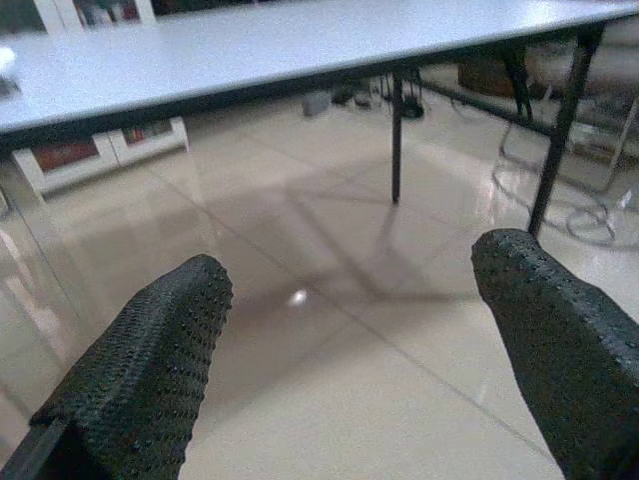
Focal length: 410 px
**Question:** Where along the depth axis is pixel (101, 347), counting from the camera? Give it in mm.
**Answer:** 67 mm

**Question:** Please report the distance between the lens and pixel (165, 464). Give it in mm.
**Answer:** 69 mm

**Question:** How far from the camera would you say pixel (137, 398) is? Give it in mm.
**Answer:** 62 mm

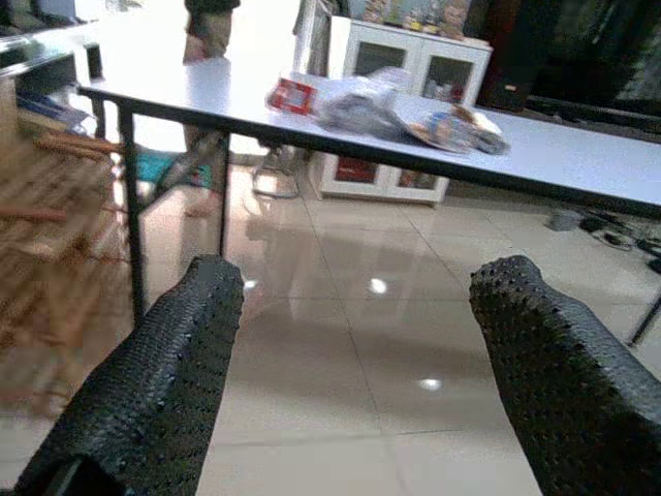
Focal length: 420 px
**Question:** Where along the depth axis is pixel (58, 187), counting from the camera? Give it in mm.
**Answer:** 869 mm

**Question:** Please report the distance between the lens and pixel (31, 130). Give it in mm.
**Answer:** 1107 mm

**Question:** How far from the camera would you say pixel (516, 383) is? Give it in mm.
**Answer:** 84 mm

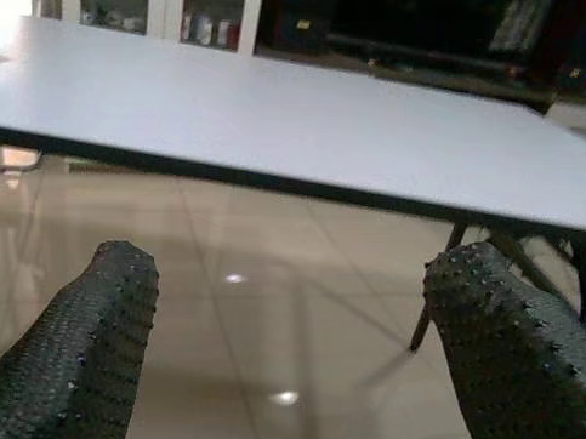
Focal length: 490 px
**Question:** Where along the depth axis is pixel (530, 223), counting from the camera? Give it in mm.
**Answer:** 511 mm

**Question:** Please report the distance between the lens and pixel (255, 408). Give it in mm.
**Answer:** 1016 mm

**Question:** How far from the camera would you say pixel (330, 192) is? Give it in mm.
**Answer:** 482 mm

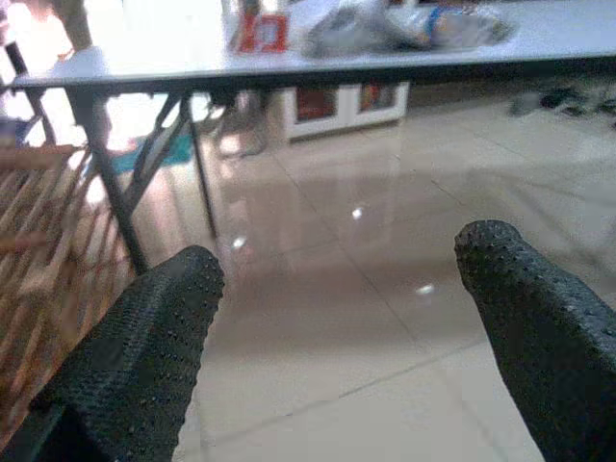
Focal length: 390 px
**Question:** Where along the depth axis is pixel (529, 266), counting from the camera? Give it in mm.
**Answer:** 79 mm

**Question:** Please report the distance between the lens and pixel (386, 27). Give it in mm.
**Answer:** 534 mm

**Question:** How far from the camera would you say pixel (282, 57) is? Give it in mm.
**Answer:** 551 mm

